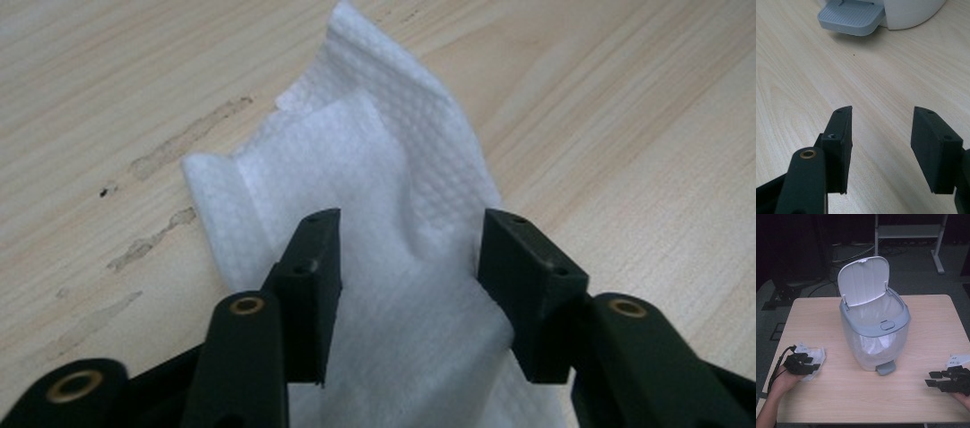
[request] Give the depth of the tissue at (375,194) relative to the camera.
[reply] 0.11 metres
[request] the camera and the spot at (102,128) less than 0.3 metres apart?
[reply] yes
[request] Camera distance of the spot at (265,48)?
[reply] 0.14 metres
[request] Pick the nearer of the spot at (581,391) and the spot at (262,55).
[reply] the spot at (581,391)
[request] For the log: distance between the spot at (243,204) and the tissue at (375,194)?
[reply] 0.04 metres
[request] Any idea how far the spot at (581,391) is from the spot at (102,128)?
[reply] 0.16 metres
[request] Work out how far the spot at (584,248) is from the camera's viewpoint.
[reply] 0.11 metres
